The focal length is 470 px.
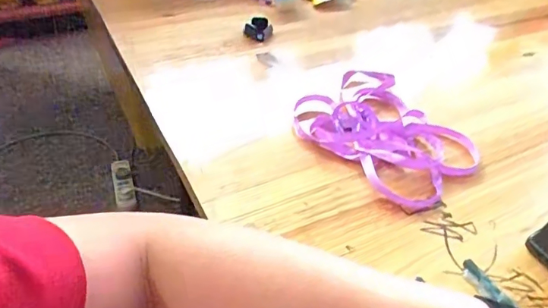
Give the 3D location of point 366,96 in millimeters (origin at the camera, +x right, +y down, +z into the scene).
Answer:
(102, -63, 520)

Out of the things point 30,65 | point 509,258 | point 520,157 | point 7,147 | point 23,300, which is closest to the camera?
point 23,300

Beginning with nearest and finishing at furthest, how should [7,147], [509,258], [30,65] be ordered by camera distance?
[509,258], [7,147], [30,65]

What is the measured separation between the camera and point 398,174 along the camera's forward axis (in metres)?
0.440

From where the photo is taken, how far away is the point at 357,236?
1.264 ft

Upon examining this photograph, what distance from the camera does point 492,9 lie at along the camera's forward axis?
31.11 inches

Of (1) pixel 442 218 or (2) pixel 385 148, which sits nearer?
(1) pixel 442 218

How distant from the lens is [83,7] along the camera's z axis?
6.156 feet

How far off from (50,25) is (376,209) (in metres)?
2.336

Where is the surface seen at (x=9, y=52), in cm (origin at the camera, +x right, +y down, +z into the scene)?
(-109.1, -41.8, 194.1)

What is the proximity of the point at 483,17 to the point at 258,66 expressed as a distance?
1.326ft

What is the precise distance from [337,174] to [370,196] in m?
0.038

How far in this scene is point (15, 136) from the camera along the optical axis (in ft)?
5.418

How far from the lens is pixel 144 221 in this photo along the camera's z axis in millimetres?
305

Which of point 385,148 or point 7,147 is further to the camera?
point 7,147

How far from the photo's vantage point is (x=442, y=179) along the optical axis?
17.25 inches

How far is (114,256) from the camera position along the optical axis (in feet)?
0.948

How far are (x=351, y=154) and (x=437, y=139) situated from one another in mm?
94

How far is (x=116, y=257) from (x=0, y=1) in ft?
7.625

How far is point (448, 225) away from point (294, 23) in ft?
1.267

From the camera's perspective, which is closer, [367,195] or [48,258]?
[48,258]

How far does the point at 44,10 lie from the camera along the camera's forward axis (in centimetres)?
219.9

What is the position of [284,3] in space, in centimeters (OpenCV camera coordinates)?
(1.5, -22.2, 69.3)
